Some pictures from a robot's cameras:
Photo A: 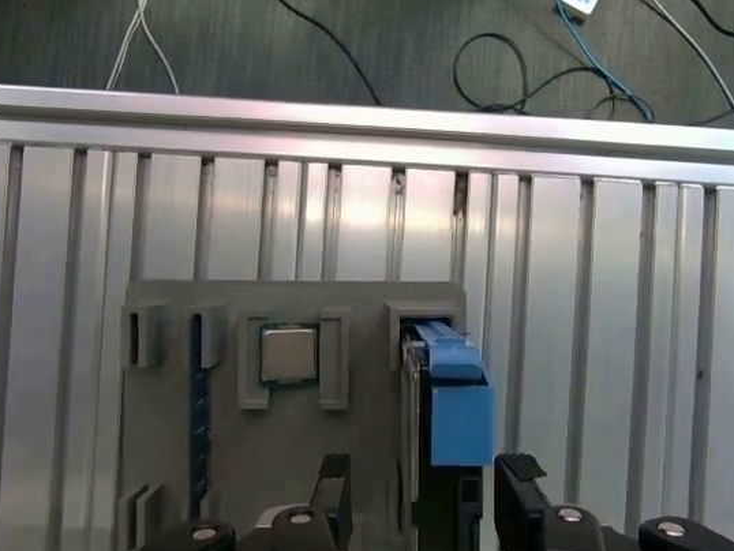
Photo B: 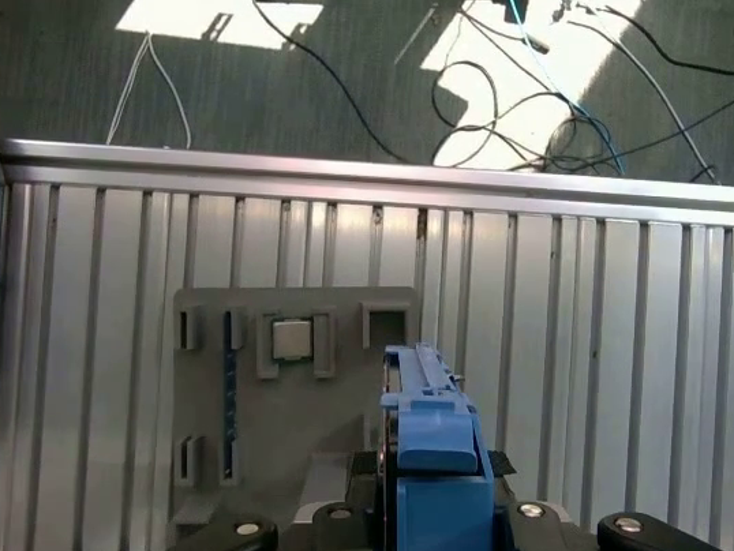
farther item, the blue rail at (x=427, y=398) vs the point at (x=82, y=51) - the point at (x=82, y=51)
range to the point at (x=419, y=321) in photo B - 46.5 centimetres
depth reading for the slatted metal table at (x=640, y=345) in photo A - 33.8 centimetres
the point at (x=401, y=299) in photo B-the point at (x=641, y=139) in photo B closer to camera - the point at (x=401, y=299) in photo B
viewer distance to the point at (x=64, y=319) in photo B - 47.5 centimetres
